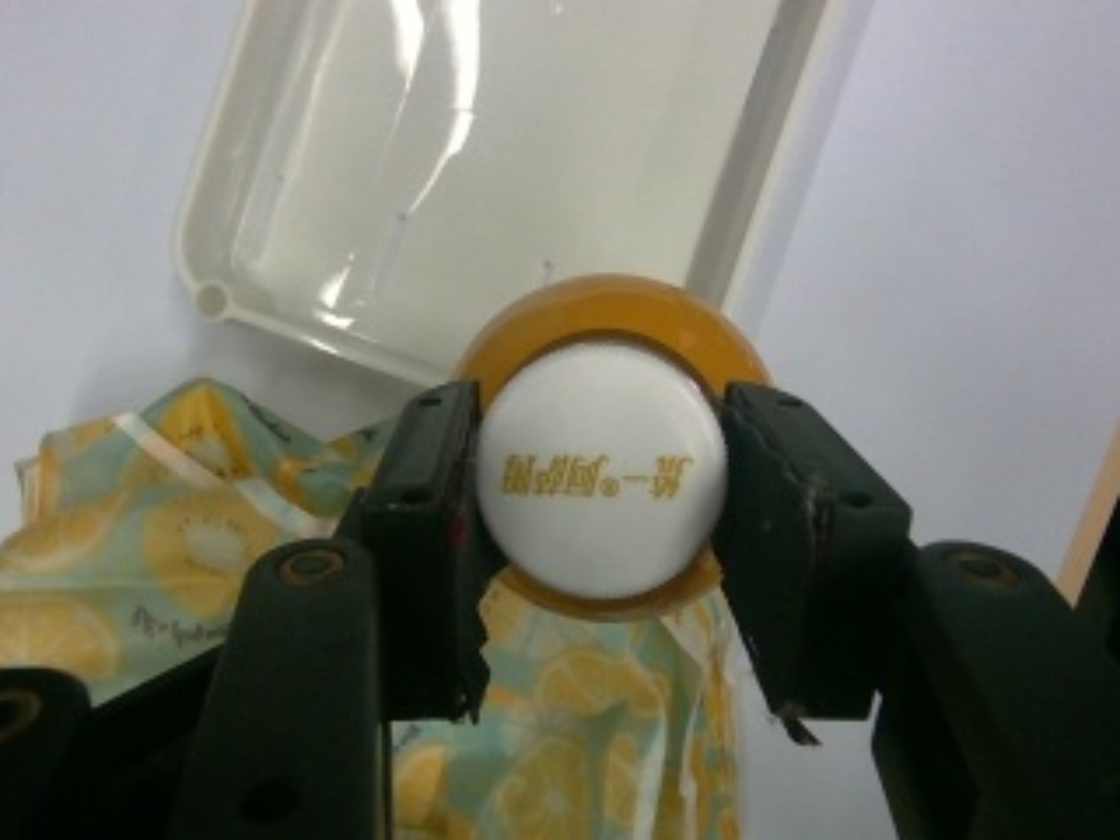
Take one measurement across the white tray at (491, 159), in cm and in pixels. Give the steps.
True size: about 22.0 cm
Edges: (190, 192), (757, 192)
Apparent size = 757 - 190 = 567 px
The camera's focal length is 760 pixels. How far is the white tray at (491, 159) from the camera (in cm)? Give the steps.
Depth = focal length * true size / apparent size = 760 * 22.0 / 567 = 29.5 cm
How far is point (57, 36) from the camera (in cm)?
32.5
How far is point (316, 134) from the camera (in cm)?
31.3
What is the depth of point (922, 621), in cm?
6.7
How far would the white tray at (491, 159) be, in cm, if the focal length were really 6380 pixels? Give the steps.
Depth = focal length * true size / apparent size = 6380 * 22.0 / 567 = 247.5 cm
